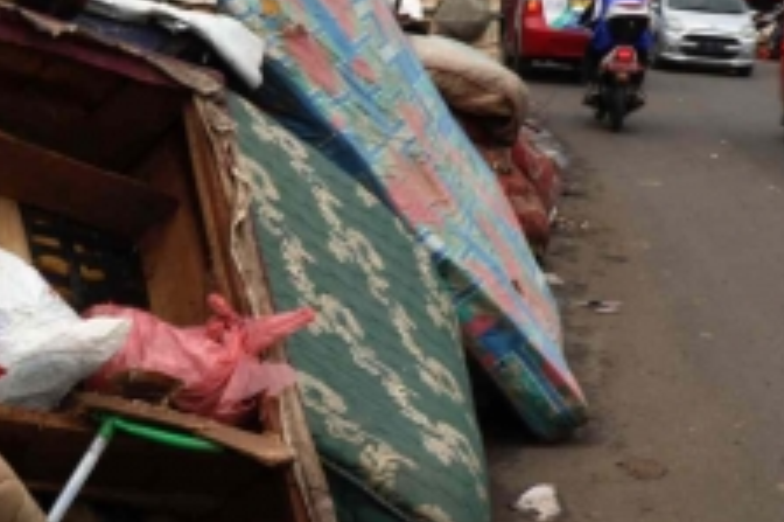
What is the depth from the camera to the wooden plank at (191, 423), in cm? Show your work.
Edge pixels: (74, 402), (295, 453)
Physical size across the line of sight ≈ 40.9 cm
Size in the image = √((295 − 74)² + (453 − 402)²) = 227 px
Focal length ≈ 1500 px
Distance from the camera = focal length × physical size / size in the image = 1500 × 40.9 / 227 = 270.3 cm
